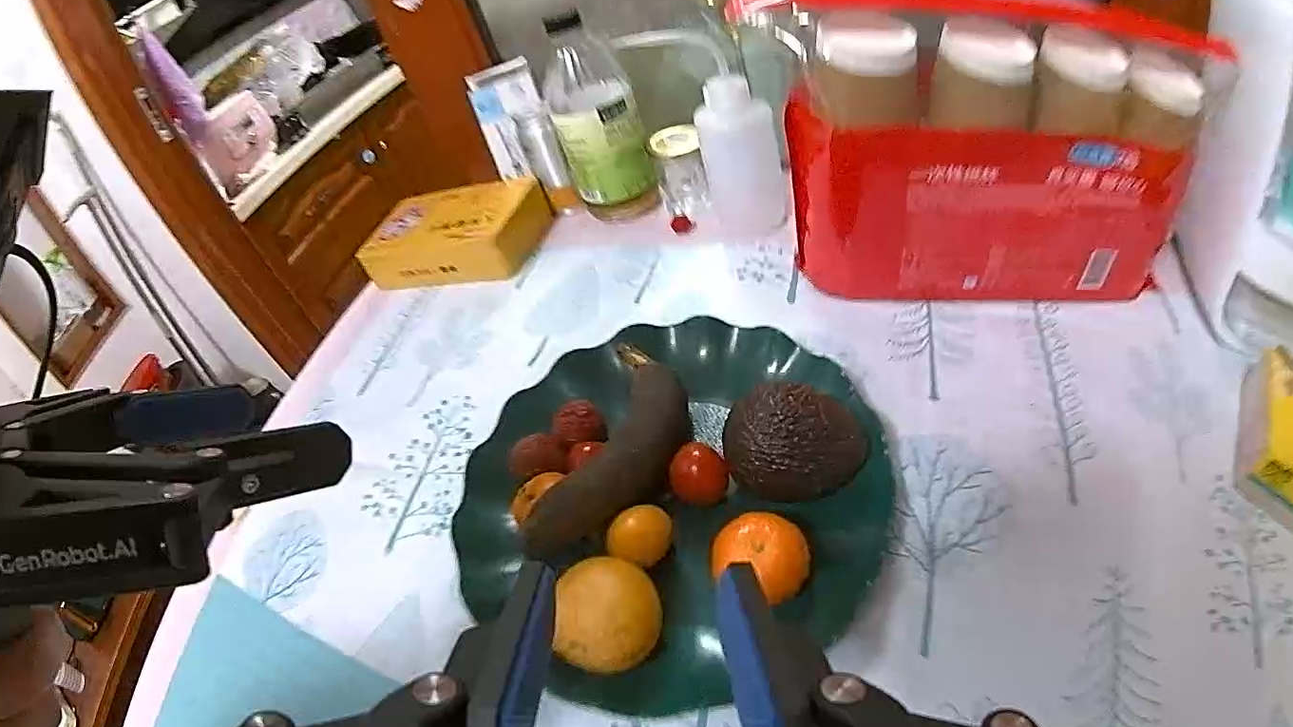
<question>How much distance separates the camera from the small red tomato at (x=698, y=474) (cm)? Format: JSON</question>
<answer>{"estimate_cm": 28.8}</answer>
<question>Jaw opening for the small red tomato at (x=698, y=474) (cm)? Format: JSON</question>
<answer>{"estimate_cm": 3.0}</answer>
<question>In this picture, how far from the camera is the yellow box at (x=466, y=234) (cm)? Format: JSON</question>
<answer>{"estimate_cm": 48.2}</answer>
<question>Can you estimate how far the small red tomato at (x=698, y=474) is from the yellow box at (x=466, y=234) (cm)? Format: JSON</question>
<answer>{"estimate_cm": 32.9}</answer>
